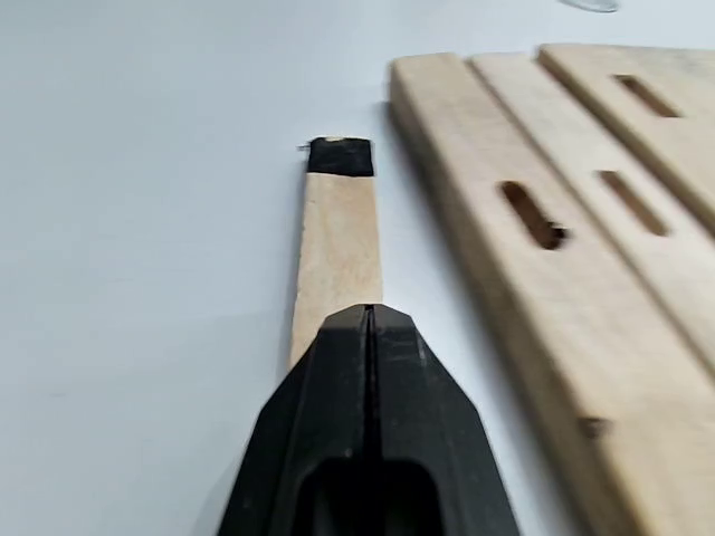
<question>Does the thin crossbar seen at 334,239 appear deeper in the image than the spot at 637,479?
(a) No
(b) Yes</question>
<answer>(b)</answer>
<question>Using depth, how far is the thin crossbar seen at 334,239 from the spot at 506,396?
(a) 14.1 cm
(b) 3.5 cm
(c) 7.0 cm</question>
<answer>(c)</answer>
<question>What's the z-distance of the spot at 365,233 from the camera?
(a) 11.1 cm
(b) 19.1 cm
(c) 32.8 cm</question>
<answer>(a)</answer>
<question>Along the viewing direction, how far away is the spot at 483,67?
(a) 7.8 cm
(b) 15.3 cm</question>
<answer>(b)</answer>
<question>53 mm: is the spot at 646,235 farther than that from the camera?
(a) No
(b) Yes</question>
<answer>(b)</answer>
